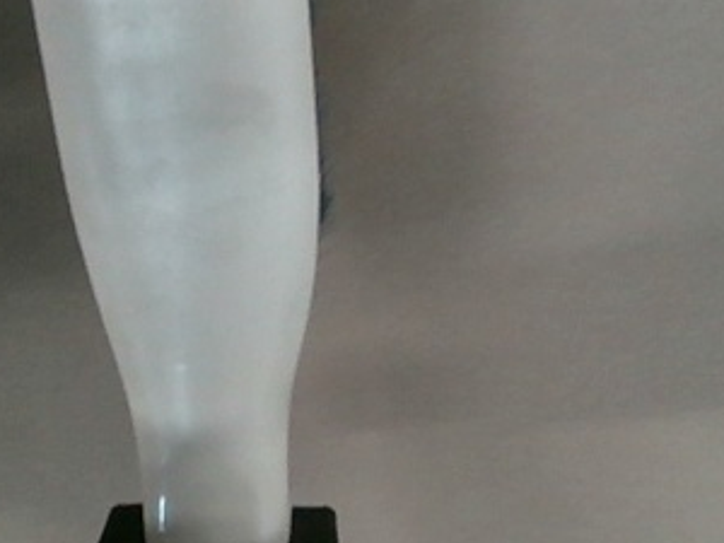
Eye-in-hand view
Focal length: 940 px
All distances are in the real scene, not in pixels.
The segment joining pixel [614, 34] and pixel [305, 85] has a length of 64 millimetres.
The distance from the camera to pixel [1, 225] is 198 millimetres.
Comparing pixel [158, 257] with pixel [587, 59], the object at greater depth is pixel [587, 59].
